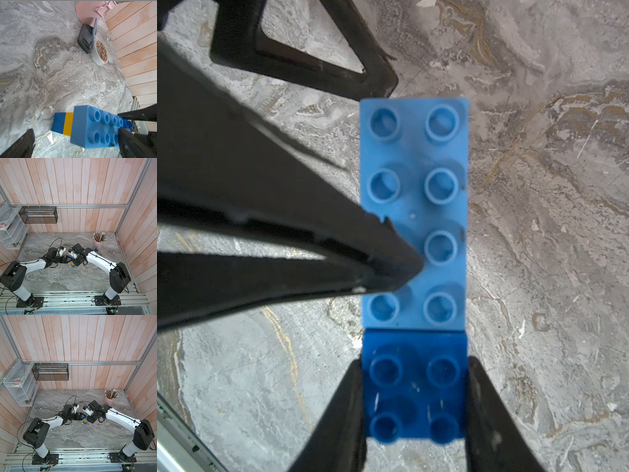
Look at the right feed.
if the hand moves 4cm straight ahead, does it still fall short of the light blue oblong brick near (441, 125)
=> No
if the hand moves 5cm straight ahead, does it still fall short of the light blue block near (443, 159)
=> No
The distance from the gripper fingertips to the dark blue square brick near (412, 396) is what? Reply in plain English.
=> My estimate: 1.1cm.
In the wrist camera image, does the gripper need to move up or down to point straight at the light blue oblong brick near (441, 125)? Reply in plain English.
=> The gripper should go up.
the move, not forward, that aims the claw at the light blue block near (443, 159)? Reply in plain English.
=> Approximately 0.7cm right and 6.3cm up.
